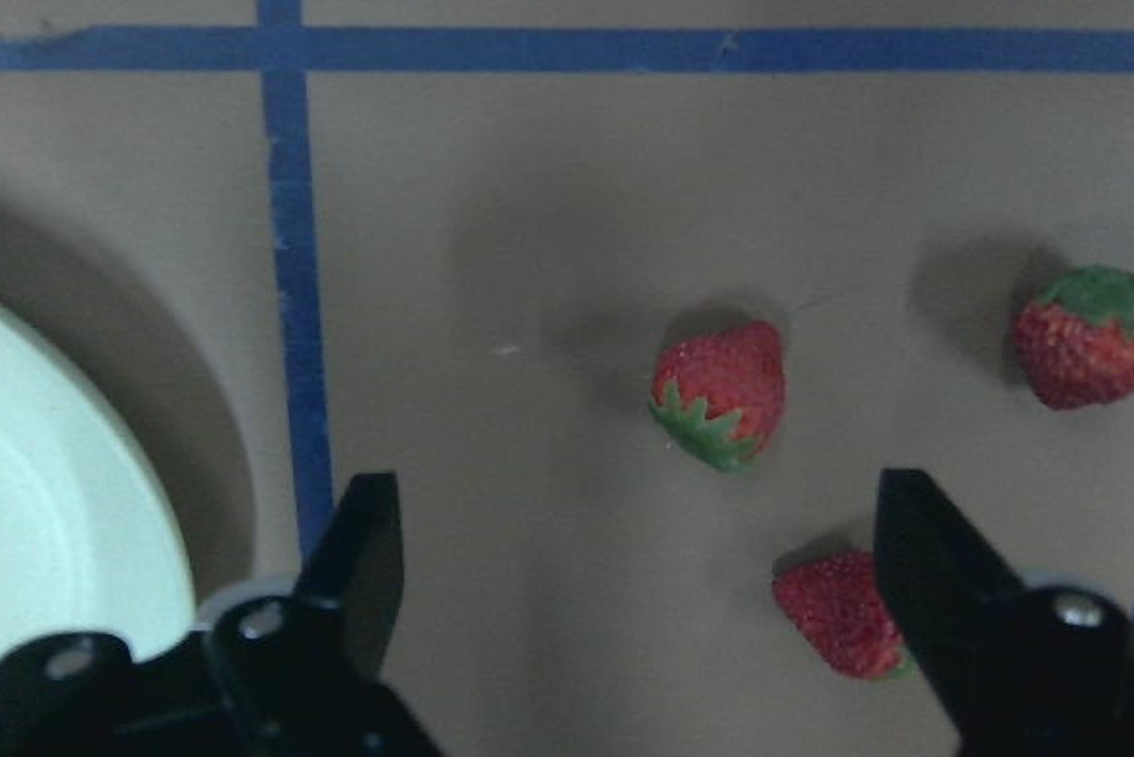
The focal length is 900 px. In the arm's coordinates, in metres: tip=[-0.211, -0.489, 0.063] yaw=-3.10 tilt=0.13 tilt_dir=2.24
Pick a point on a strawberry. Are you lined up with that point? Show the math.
Strawberry: pixel (1087, 336)
Spot straight below the gripper: (602, 362)
Error right in the picture ≈ 0.109 m
Error up in the picture ≈ 0.011 m
Picture right, in the arm's axes = (cos(yaw), sin(yaw)) = (cos(-3.10), sin(-3.10)) = (-0.999, -0.042)
Picture up, in the arm's axes = (-sin(yaw), cos(yaw)) = (0.042, -0.999)
Move = error right × picture right + error up × picture up = 0.109 × (-0.999, -0.042) + 0.011 × (0.042, -0.999) = (-0.108, -0.016) m
New position = tip + move = (-0.211, -0.489) + (-0.108, -0.016) = (-0.319, -0.505) m
Length of the move = √((-0.108)² + (-0.016)²) = 0.109 m
Lined up (within 0.02 m)? 0.109 ≥ 0.02, so no
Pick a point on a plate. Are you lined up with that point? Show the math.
Plate: pixel (62, 527)
Spot straight below the gripper: (602, 362)
Error right in the picture ≈ -0.137 m
Error up in the picture ≈ -0.035 m
Picture right, in the arm's axes = (cos(yaw), sin(yaw)) = (cos(-3.10), sin(-3.10)) = (-0.999, -0.042)
Picture up, in the arm's axes = (-sin(yaw), cos(yaw)) = (0.042, -0.999)
Move = error right × picture right + error up × picture up = -0.137 × (-0.999, -0.042) + (-0.035) × (0.042, -0.999) = (0.135, 0.041) m
New position = tip + move = (-0.211, -0.489) + (0.135, 0.041) = (-0.076, -0.448) m
Length of the move = √(0.135² + 0.041²) = 0.141 m
Lined up (within 0.02 m)? 0.141 ≥ 0.02, so no
